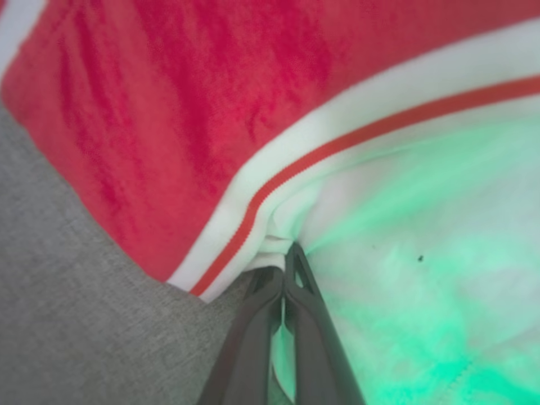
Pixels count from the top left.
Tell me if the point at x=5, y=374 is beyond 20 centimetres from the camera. Nope
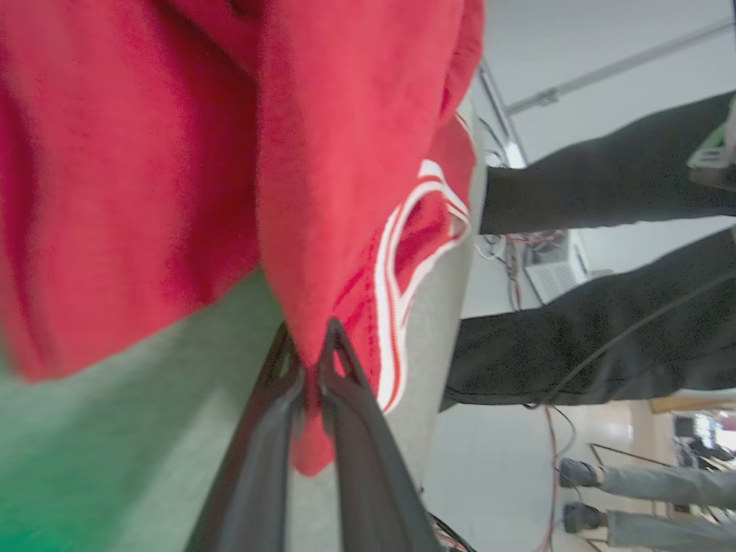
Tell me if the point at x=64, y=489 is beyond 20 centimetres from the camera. Nope
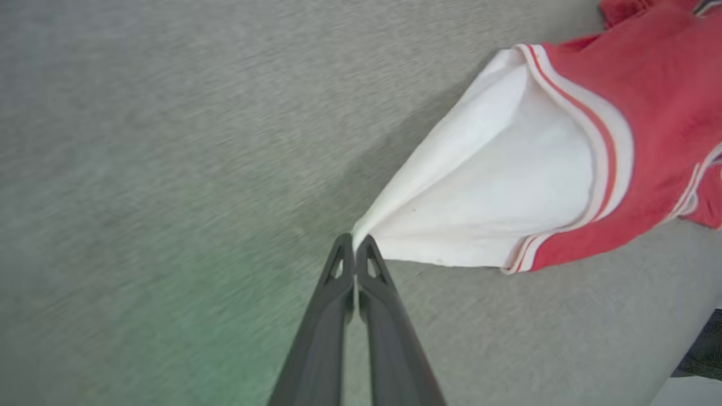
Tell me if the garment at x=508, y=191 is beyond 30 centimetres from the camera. Nope
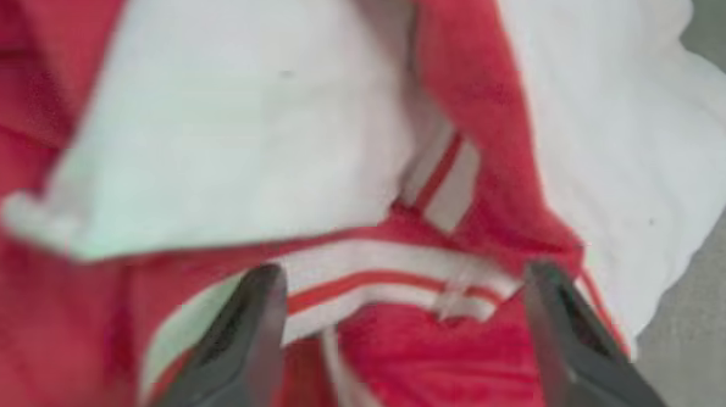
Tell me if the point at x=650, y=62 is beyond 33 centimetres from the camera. Nope
